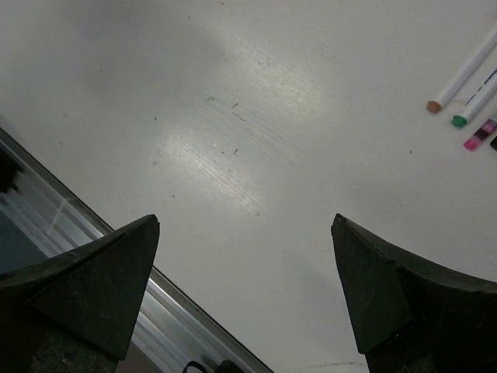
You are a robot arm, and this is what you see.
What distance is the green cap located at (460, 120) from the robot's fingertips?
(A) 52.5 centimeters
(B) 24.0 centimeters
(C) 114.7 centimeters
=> B
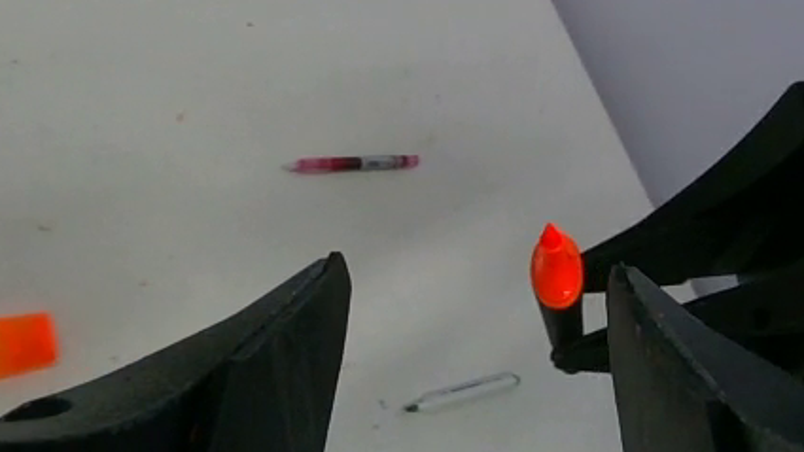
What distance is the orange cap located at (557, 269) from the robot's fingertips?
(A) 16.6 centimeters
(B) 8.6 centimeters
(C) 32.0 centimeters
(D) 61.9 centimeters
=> B
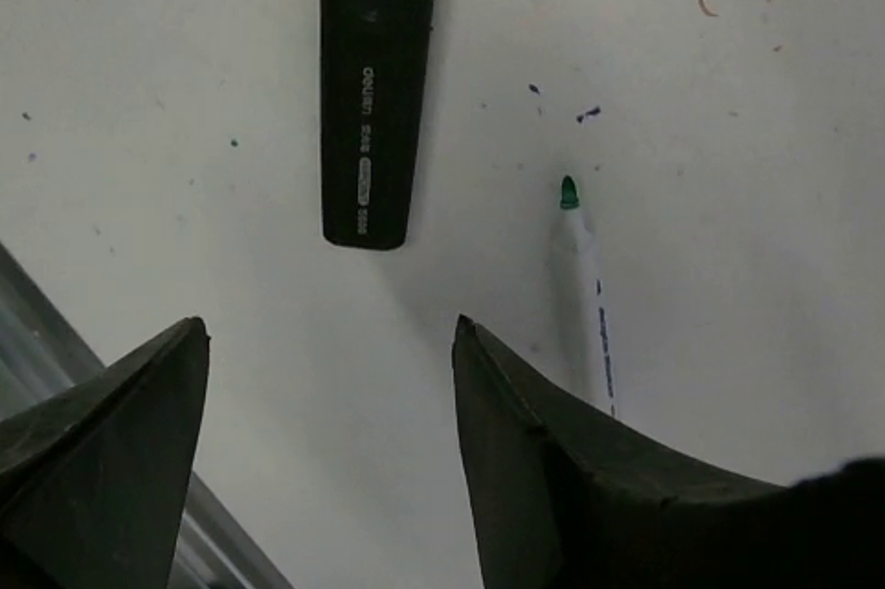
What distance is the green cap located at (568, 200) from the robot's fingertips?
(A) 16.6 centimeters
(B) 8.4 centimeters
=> B
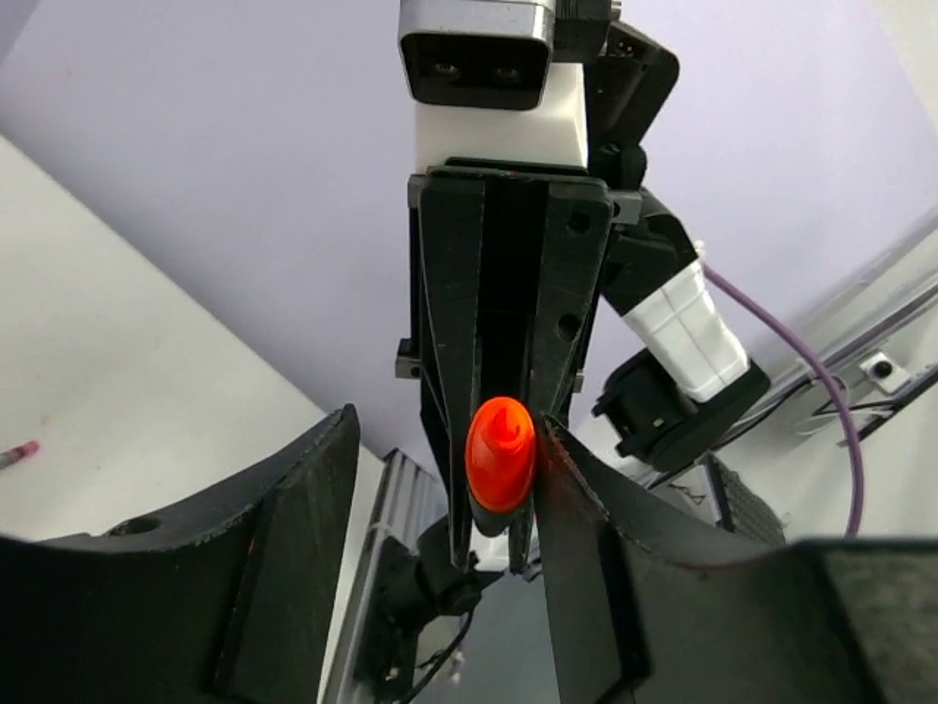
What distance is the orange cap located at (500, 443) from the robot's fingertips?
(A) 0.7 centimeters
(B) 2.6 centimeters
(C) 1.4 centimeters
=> B
